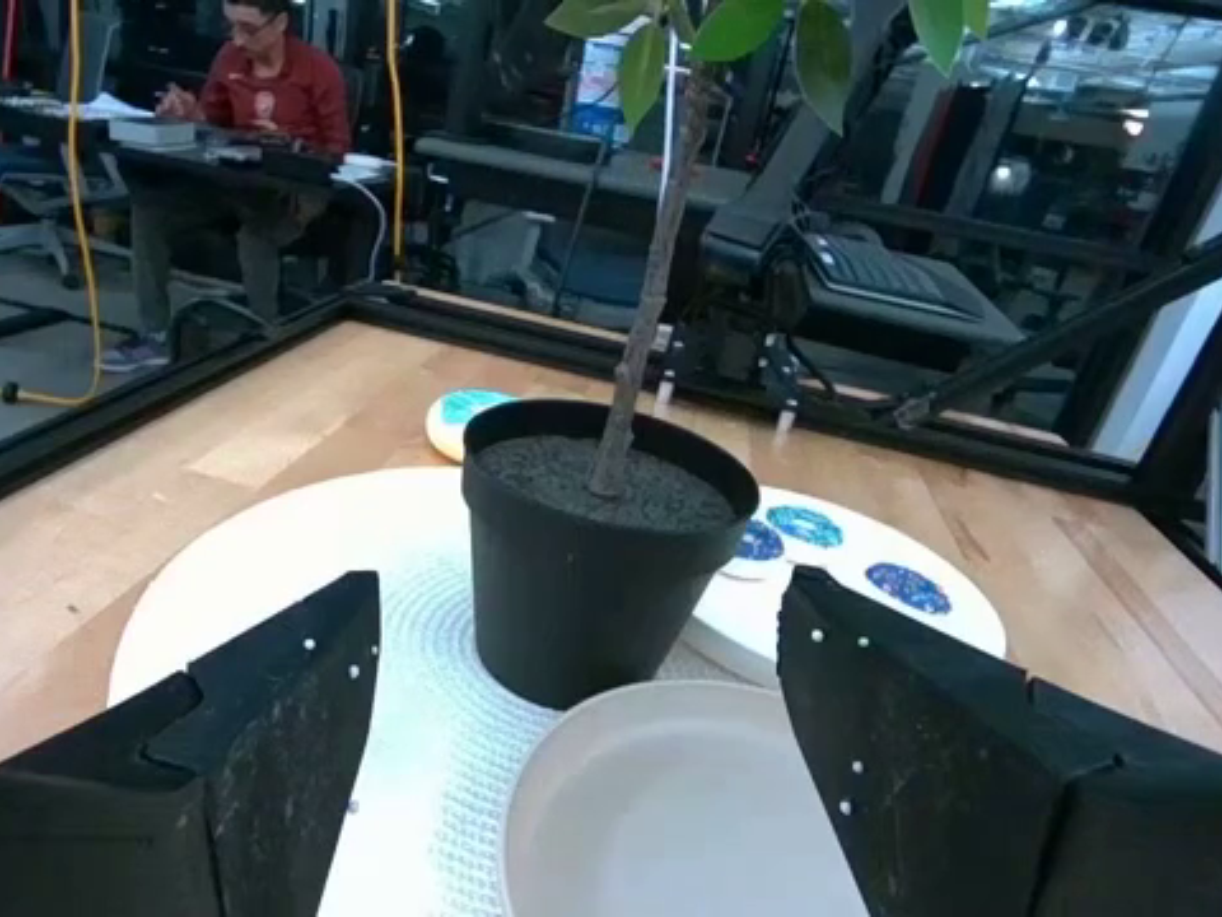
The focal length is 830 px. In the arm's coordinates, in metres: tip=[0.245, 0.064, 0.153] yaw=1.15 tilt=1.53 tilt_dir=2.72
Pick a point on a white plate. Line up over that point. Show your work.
White plate: pixel (668, 826)
Going straight down, the gripper lands: below the picture
Error right in the picture ~ 0.075 m
Error up in the picture ~ 0.128 m
Picture right, in the arm's axes = (cos(yaw), sin(yaw)) = (cos(1.15), sin(1.15)) = (0.408, 0.913)
Picture up, in the arm's axes = (-sin(yaw), cos(yaw)) = (-0.913, 0.408)
Move = error right * picture right + error up * picture up = 0.075 * (0.408, 0.913) + 0.128 * (-0.913, 0.408) = (-0.086, 0.121) m
Target = tip + move = (0.245, 0.064) + (-0.086, 0.121) = (0.159, 0.185) m
Distance to move = sqrt((-0.086)**2 + 0.121**2) = 0.148 m
Lined up to begin with (within 0.02 m)? 0.148 >= 0.02, so no
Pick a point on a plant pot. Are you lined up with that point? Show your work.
Plant pot: pixel (589, 584)
Going straight down, the gripper lands: below the picture
Error right in the picture ~ 0.034 m
Error up in the picture ~ 0.168 m
Picture right, in the arm's axes = (cos(yaw), sin(yaw)) = (cos(1.15), sin(1.15)) = (0.408, 0.913)
Picture up, in the arm's axes = (-sin(yaw), cos(yaw)) = (-0.913, 0.408)
Move = error right * picture right + error up * picture up = 0.034 * (0.408, 0.913) + 0.168 * (-0.913, 0.408) = (-0.140, 0.100) m
Target = tip + move = (0.245, 0.064) + (-0.140, 0.100) = (0.105, 0.164) m
Distance to move = sqrt((-0.140)**2 + 0.100**2) = 0.172 m
Lined up (within 0.02 m)? 0.172 >= 0.02, so no
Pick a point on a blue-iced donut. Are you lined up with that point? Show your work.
Blue-iced donut: pixel (894, 576)
Going straight down, the gripper lands: below the picture
Error right in the picture ~ 0.228 m
Error up in the picture ~ 0.304 m
Picture right, in the arm's axes = (cos(yaw), sin(yaw)) = (cos(1.15), sin(1.15)) = (0.408, 0.913)
Picture up, in the arm's axes = (-sin(yaw), cos(yaw)) = (-0.913, 0.408)
Move = error right * picture right + error up * picture up = 0.228 * (0.408, 0.913) + 0.304 * (-0.913, 0.408) = (-0.185, 0.332) m
Target = tip + move = (0.245, 0.064) + (-0.185, 0.332) = (0.060, 0.396) m
Distance to move = sqrt((-0.185)**2 + 0.332**2) = 0.380 m
Lined up (within 0.02 m)? 0.380 >= 0.02, so no
